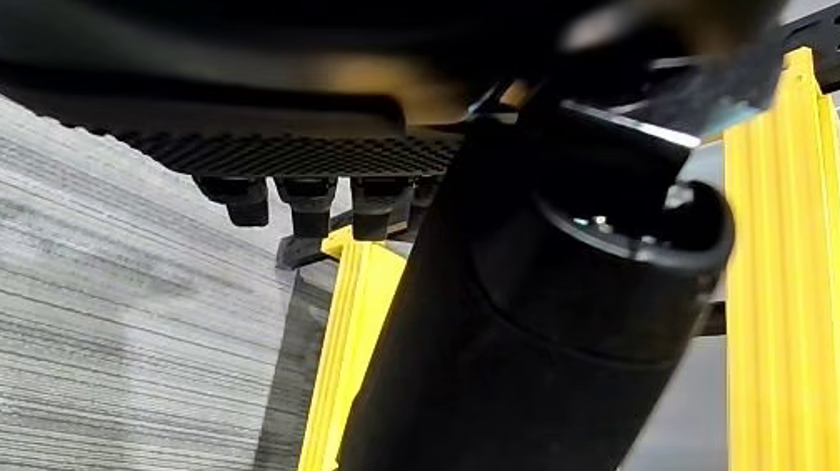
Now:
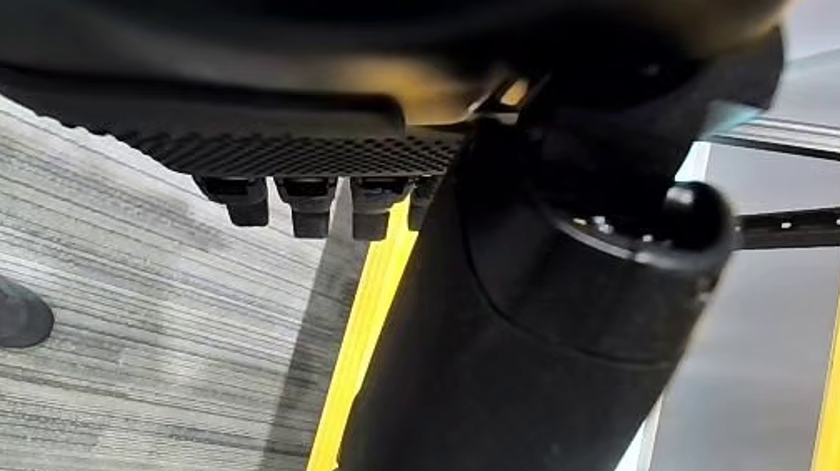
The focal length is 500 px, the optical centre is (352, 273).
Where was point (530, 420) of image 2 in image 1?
on the gripper
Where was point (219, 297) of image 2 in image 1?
[170, 427]
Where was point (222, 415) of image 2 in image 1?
out of view
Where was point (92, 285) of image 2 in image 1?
[36, 434]
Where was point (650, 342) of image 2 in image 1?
on the gripper
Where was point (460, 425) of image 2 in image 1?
on the gripper
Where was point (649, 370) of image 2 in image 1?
on the gripper
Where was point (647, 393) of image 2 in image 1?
on the gripper
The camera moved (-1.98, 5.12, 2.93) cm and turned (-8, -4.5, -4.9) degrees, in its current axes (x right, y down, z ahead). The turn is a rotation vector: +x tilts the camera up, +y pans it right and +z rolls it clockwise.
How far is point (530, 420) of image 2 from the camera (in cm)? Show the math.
Same point in image 1: it moves with the camera, so can't triangulate
Depth ≈ 6.4 cm
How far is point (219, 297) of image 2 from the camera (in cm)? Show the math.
Same point in image 1: (170, 427)
Lens distortion: small
Without the rotation = (170, 427) rotated by (8, 4.5, 4.9) degrees = (209, 337)
Disparity in y = 337 - 297 = 40 px
Pixels from centre = 337 - 273 = 64 px
Depth = (focal length * move down - pixels from centre * move ahead) / disparity = (500 * 5.12 - 64 * 2.93) / 40 = (2560 - 187.52) / 40 = 2372.48 / 40 = 59.3 cm
